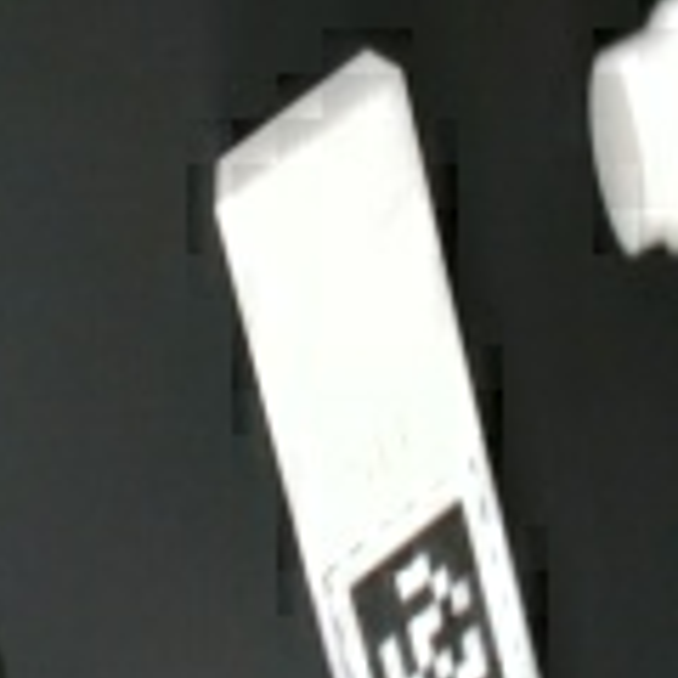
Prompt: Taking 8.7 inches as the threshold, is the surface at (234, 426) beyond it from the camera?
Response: No

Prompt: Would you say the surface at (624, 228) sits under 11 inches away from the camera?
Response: Yes

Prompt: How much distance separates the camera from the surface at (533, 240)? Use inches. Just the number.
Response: 6.7

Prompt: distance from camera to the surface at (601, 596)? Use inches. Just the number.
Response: 7.2

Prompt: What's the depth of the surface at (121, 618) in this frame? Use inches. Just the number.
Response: 6.7

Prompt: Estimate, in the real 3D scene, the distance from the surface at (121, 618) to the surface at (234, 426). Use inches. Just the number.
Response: 1.2

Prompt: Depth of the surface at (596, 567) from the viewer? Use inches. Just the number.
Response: 7.1

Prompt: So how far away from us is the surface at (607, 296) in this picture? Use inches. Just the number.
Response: 6.9

